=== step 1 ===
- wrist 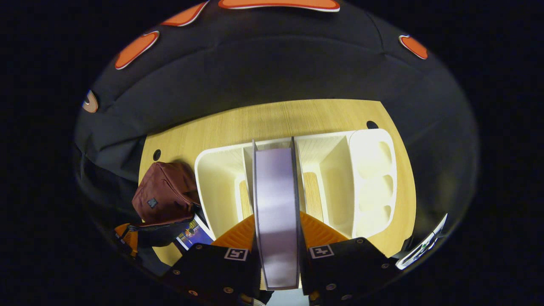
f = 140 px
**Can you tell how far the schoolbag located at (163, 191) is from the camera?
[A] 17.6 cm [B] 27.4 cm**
[B] 27.4 cm

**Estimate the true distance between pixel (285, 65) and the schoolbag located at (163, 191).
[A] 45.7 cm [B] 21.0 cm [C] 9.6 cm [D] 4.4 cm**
[A] 45.7 cm

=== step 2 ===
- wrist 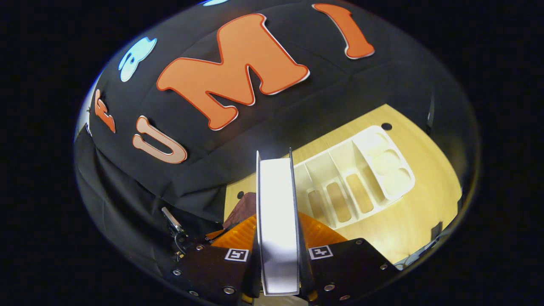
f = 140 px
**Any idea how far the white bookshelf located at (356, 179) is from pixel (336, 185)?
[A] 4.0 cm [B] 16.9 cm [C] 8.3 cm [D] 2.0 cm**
[C] 8.3 cm

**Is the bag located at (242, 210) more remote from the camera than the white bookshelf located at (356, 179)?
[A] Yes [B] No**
[A] Yes

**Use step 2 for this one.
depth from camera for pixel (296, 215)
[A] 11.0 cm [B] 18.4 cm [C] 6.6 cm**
[A] 11.0 cm

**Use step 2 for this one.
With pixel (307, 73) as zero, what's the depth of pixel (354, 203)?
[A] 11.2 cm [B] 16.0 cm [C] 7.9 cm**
[C] 7.9 cm

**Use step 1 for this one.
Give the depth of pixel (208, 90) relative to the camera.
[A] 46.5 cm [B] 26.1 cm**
[B] 26.1 cm

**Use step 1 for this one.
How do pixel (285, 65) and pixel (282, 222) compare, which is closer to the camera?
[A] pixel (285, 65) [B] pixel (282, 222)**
[B] pixel (282, 222)

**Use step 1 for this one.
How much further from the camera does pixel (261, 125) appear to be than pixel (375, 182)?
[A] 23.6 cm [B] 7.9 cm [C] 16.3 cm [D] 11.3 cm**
[A] 23.6 cm

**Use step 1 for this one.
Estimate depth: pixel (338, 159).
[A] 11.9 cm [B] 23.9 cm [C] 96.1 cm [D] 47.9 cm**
[B] 23.9 cm

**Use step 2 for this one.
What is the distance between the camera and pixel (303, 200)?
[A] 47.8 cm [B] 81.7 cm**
[A] 47.8 cm

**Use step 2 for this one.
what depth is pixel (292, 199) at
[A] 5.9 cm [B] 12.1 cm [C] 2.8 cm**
[B] 12.1 cm

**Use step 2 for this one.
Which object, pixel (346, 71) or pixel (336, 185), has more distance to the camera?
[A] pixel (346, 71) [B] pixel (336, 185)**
[B] pixel (336, 185)

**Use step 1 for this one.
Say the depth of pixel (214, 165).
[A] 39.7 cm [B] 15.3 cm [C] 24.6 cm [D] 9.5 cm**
[C] 24.6 cm

